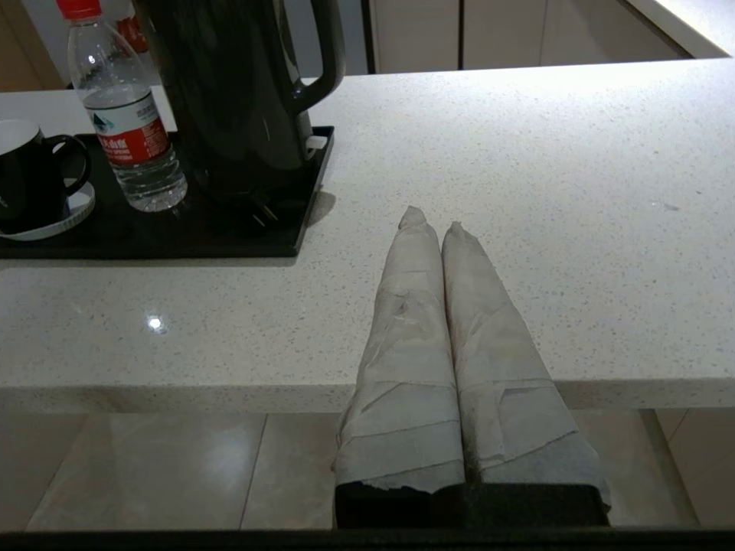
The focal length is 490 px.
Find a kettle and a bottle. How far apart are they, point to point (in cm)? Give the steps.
Kettle: pixel (220, 43), depth ≈ 41.9 cm
Bottle: pixel (110, 79), depth ≈ 43.4 cm
Gap in the image plane ≈ 10.7 cm
Depth gap = 43.4 − 41.9 = 1.5 cm
Distance = √(gap in the image plane² + depth gap²) = √(10.7² + 1.5²) = 10.8 cm
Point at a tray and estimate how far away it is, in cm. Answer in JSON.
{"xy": [202, 230], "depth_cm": 49.5}
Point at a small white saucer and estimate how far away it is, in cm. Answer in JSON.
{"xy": [83, 200], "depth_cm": 52.4}
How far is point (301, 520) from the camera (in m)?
1.103
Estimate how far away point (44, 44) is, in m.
2.544
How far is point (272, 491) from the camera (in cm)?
115.1
